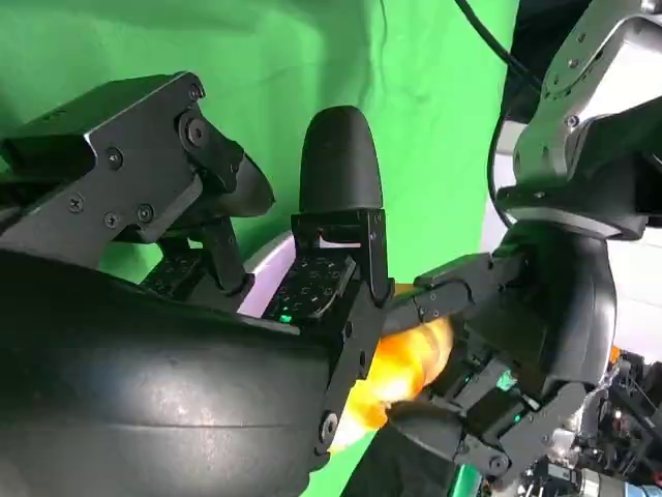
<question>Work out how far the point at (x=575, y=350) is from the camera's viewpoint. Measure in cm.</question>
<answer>16.6 cm.</answer>
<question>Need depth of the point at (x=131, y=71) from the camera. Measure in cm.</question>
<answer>15.2 cm.</answer>
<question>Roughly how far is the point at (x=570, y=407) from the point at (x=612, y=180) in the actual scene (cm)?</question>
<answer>10.0 cm.</answer>
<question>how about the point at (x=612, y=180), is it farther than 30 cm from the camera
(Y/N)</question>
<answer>N.</answer>
